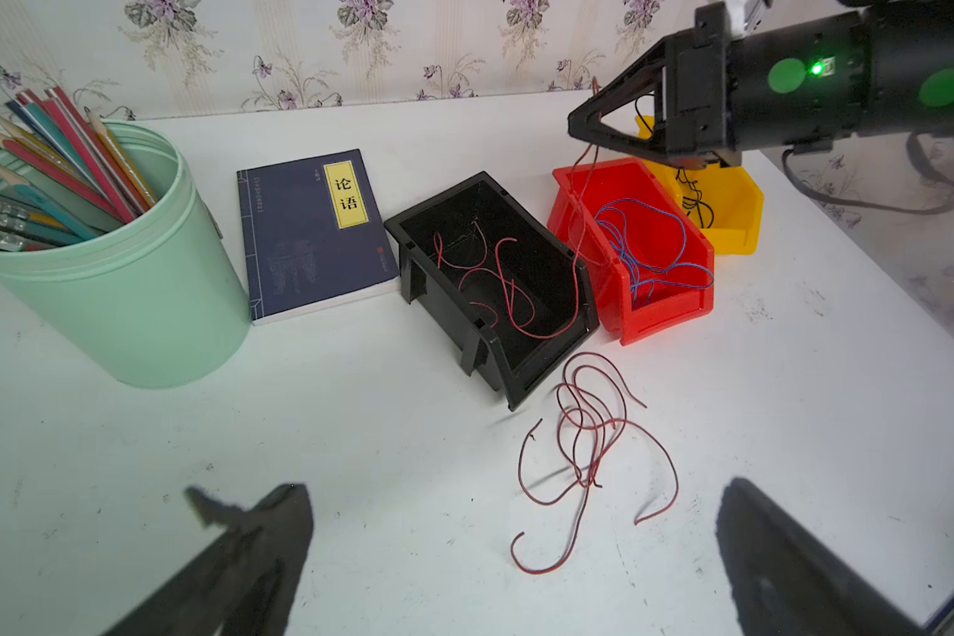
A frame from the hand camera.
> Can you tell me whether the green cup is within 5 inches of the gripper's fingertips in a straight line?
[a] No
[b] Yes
a
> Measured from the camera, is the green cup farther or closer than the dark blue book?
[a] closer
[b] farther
a
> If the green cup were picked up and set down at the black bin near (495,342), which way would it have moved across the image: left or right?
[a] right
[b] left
a
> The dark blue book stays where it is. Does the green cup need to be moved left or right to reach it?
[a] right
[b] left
a
